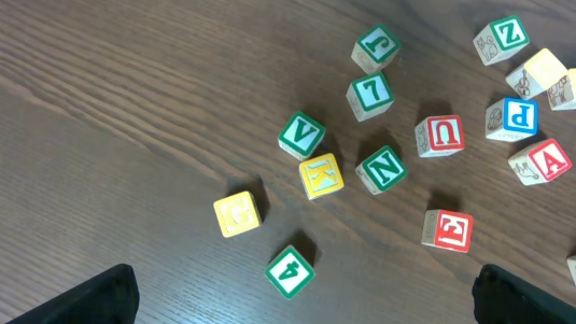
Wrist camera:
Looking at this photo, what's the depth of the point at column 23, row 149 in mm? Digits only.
327

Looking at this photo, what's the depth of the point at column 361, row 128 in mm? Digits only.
324

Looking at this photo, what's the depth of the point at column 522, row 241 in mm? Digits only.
304

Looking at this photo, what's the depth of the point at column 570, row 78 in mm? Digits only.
299

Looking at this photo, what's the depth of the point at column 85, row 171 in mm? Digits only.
322

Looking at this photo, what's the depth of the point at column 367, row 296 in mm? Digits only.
299

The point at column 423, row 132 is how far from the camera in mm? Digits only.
302

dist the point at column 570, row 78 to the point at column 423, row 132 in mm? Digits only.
142

